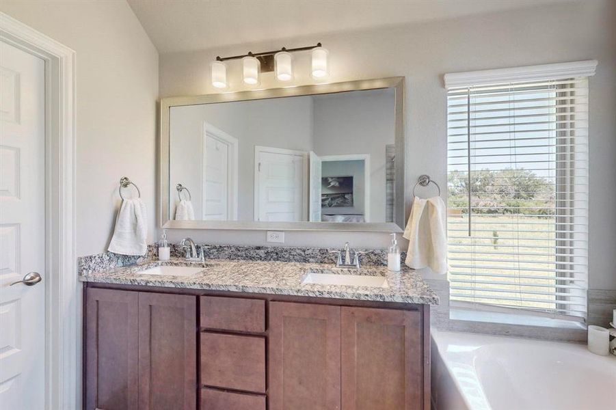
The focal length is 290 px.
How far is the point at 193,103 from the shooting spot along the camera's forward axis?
6.62 ft

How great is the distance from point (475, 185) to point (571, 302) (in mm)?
798

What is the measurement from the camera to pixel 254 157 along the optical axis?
1.93m

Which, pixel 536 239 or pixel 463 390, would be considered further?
pixel 536 239

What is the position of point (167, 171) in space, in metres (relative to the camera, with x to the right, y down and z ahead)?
(-1.00, -0.24, 2.05)

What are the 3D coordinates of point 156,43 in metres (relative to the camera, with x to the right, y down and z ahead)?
(-1.06, -1.13, 2.02)

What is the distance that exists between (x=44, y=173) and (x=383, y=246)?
1854 millimetres

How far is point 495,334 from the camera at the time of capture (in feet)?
5.26

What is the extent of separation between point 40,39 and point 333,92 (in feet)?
4.85

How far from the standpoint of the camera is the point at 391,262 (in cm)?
164

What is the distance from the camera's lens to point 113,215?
1.71 m

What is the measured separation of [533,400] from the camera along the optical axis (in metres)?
1.38

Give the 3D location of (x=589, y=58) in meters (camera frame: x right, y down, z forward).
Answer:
(1.52, -0.79, 1.55)

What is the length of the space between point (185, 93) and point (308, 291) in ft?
5.44

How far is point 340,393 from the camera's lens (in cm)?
125

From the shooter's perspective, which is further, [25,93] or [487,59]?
[487,59]

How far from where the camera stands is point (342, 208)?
1.80 m

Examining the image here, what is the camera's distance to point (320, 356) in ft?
4.18

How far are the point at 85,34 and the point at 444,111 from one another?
203 cm

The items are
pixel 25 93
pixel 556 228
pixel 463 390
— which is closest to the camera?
pixel 463 390

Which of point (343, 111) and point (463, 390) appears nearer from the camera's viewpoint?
point (463, 390)

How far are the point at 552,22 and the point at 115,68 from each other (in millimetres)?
2498

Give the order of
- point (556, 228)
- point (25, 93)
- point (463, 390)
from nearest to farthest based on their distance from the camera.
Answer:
point (463, 390), point (25, 93), point (556, 228)
